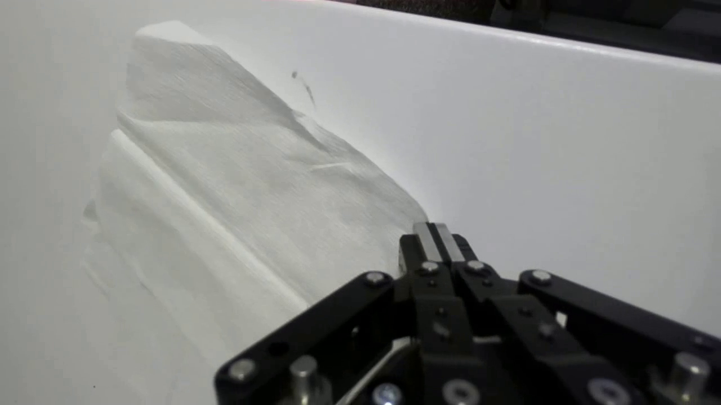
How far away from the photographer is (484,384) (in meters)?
0.072

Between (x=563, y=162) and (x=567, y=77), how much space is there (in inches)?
1.31

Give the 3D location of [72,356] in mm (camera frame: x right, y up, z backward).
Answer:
(-212, -117, -291)

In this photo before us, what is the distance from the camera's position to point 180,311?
9.50 inches

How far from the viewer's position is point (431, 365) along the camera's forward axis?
0.077 m

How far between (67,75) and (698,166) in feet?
1.164

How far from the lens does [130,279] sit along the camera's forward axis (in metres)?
0.258

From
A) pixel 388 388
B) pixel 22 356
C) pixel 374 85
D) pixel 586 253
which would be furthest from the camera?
pixel 22 356

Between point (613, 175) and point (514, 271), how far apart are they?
54 mm

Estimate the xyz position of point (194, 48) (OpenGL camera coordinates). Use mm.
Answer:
(-90, 87, -217)

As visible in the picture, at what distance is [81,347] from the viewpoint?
28.6cm

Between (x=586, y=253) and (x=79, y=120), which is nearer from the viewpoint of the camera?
(x=586, y=253)

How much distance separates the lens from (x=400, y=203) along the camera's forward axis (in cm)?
18.3

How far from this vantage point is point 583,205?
0.154 meters

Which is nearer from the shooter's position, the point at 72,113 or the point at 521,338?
the point at 521,338

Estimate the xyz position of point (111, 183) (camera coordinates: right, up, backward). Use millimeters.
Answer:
(-159, 12, -251)

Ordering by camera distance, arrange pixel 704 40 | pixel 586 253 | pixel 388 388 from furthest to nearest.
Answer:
1. pixel 704 40
2. pixel 586 253
3. pixel 388 388

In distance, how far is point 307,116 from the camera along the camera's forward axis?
0.651ft

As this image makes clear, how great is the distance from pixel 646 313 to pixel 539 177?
7.2 cm

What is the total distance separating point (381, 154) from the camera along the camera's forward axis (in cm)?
18.5

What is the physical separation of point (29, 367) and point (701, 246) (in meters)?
0.445

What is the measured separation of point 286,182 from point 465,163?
93 mm

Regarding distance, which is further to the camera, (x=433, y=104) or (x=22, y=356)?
(x=22, y=356)
